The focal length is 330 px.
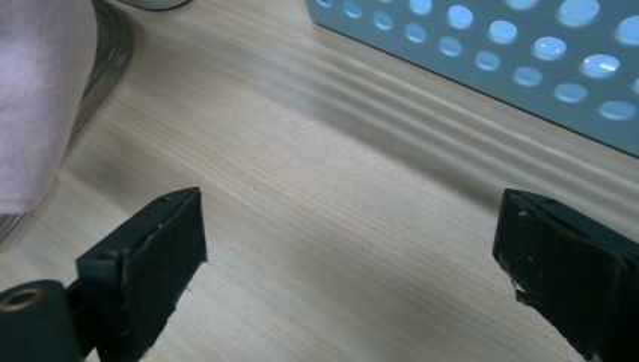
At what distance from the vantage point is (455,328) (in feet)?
0.392

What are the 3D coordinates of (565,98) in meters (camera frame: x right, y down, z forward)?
(0.090, -0.030, 0.119)

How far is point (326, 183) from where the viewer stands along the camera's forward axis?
0.143 m

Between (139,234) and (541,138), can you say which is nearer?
(139,234)

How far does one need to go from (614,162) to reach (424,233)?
0.079 meters

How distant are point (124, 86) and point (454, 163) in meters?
0.172

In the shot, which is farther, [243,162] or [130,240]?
[243,162]

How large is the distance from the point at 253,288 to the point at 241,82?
0.328ft

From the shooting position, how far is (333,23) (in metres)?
0.158

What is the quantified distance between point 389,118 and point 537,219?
8.7cm

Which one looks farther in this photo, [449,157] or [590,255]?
[449,157]

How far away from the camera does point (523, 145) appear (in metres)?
0.135

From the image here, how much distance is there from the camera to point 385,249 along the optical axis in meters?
0.131

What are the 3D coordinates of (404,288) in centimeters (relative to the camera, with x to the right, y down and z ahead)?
(3.3, 4.2, 12.6)

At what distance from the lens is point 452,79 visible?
0.145m

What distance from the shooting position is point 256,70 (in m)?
0.167

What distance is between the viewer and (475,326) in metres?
0.119

